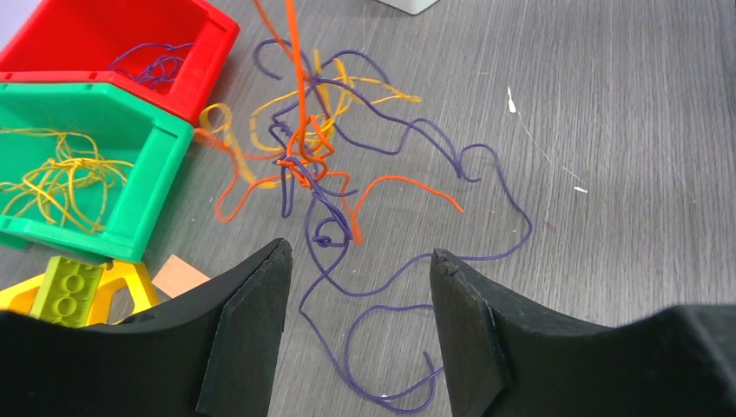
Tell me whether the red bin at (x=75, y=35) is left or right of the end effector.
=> Left
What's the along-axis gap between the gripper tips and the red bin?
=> 11.2 inches
